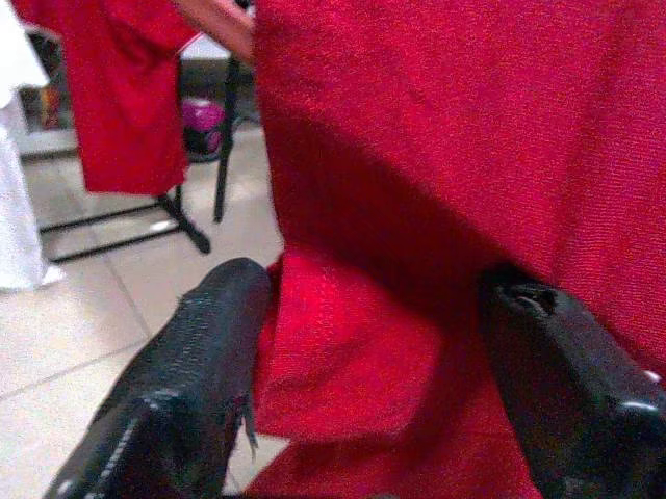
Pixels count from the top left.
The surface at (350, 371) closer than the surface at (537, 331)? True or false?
False
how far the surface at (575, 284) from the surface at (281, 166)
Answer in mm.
Close to 64 millimetres.
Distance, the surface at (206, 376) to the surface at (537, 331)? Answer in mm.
Estimated: 54 millimetres.
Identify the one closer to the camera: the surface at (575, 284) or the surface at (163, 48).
The surface at (575, 284) sits closer.
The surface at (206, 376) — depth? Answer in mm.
The surface at (206, 376) sits about 60 millimetres away.
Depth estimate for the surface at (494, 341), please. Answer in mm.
The surface at (494, 341) sits about 85 millimetres away.
